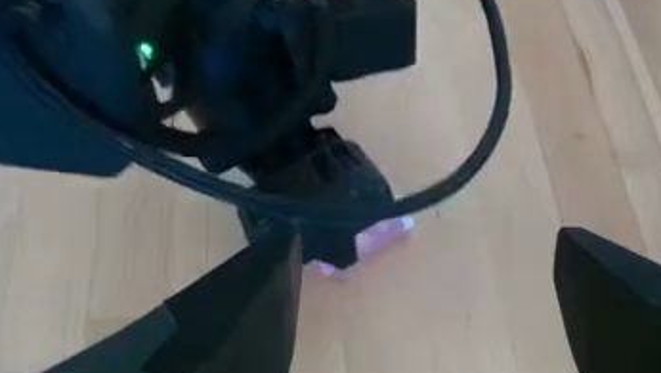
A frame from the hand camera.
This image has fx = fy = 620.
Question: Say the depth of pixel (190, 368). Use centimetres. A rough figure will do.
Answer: 6 cm

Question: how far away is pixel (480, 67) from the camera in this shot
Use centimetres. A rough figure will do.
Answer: 43 cm

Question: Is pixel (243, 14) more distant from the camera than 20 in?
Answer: no

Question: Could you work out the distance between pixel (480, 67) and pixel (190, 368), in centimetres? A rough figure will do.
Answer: 40 cm

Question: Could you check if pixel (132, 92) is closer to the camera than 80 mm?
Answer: no

